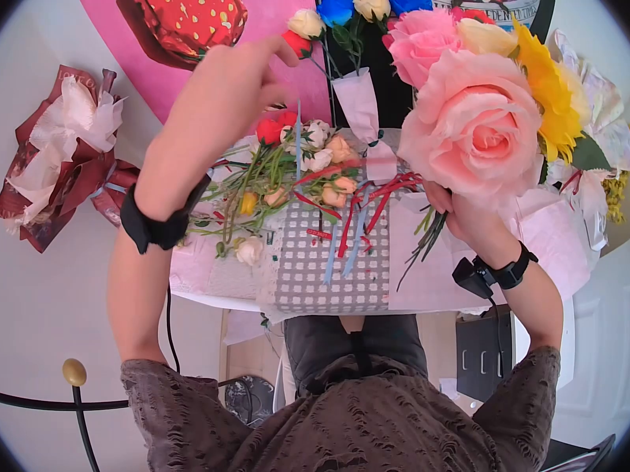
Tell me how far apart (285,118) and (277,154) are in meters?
0.153

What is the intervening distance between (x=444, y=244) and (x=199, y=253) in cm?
45.9

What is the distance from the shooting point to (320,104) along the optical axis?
0.461 meters

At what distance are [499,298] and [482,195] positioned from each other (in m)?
0.235

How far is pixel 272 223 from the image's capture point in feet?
1.486

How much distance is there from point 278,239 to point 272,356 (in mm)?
961

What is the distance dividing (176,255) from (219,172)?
215 millimetres

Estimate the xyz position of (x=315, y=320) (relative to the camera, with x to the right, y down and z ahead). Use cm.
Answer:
(0.2, 23.3, 64.4)

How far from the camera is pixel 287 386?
2.032 ft

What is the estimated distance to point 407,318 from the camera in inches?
25.59

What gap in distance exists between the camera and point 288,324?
68.3 centimetres

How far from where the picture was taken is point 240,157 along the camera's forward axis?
0.525m

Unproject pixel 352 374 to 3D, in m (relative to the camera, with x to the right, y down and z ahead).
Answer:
(0.083, 0.304, 0.467)

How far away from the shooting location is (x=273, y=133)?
0.448m

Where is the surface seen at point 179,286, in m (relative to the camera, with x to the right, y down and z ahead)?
(-0.270, 0.101, 0.422)

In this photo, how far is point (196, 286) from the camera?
1.384 feet

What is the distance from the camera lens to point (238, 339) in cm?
116.6

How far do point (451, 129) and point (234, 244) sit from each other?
38.3cm
